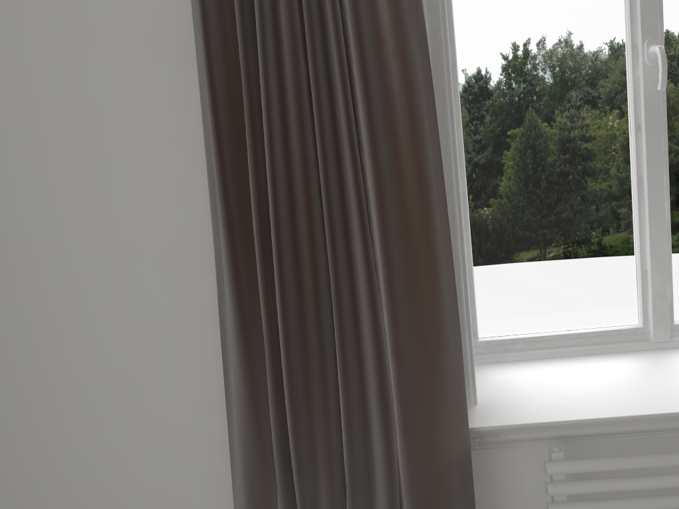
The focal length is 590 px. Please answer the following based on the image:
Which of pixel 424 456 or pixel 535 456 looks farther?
pixel 535 456

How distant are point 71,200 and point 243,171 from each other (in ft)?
1.44

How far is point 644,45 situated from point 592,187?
1.25 feet

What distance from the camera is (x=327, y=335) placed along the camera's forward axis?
121 cm

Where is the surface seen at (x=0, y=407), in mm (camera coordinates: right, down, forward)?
(-815, 368, 1415)

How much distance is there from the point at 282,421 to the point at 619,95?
1217mm

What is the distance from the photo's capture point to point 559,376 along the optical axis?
4.92 feet

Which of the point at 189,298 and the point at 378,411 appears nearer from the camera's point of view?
the point at 378,411

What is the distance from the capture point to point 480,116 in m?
1.61

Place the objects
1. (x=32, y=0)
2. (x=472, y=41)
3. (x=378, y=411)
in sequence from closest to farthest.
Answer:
(x=378, y=411) → (x=32, y=0) → (x=472, y=41)

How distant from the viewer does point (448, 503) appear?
4.01 ft

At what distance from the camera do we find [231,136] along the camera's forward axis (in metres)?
1.19

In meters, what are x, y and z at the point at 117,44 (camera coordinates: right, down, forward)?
(-0.49, -0.46, 1.29)

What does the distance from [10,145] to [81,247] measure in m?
0.28

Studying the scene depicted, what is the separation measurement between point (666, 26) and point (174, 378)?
1.54 meters

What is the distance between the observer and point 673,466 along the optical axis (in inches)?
48.3

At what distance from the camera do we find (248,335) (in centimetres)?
123

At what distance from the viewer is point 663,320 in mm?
1616

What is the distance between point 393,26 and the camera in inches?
44.3

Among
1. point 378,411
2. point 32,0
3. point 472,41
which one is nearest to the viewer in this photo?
point 378,411

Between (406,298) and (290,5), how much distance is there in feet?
2.01

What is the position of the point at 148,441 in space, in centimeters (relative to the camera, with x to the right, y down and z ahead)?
(-46, 45, 140)

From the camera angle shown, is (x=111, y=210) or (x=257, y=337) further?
(x=111, y=210)
